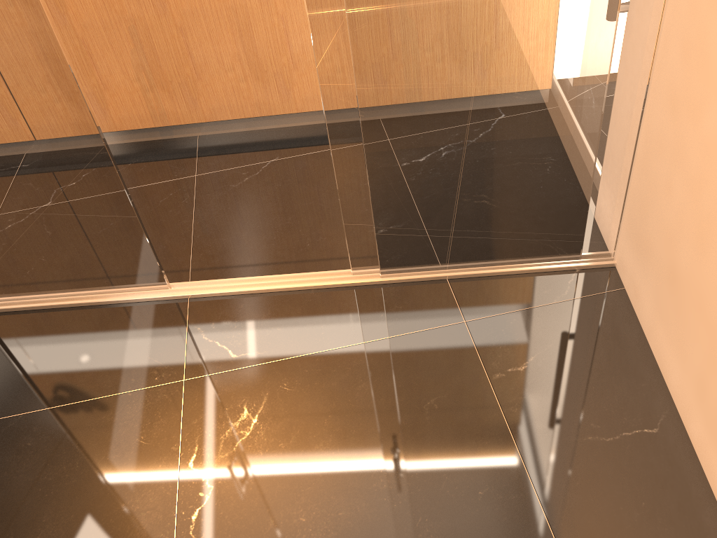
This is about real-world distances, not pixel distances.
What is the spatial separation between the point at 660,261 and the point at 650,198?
0.65 ft

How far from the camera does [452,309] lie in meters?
2.24

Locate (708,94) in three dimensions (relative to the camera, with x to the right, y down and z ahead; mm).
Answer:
(846, -422, 1499)

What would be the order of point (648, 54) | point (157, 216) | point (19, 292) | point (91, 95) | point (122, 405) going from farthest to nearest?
point (91, 95) → point (157, 216) → point (19, 292) → point (122, 405) → point (648, 54)

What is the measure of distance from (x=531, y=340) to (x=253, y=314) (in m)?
1.02

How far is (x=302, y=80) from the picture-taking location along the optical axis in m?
3.17

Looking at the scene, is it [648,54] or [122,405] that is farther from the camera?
[122,405]

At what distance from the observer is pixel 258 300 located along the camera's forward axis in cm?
240

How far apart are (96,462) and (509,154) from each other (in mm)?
1632

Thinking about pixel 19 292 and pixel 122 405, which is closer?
pixel 122 405

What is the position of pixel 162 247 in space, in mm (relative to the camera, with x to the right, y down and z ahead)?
(-864, -94, 2730)

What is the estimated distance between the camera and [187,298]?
2.46m

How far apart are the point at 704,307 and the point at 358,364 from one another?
105 cm

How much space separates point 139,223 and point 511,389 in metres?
1.43

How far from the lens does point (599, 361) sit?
2.00 m

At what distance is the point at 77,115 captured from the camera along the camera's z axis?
1981 mm

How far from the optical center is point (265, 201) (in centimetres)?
290

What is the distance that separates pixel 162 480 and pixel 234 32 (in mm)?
2120

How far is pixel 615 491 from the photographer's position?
1674 millimetres

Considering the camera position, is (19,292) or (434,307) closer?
(434,307)

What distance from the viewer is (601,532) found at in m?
1.60

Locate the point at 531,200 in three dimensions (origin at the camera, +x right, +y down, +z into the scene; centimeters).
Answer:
(59, -23, 213)

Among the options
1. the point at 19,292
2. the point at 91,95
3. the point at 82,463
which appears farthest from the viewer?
the point at 91,95
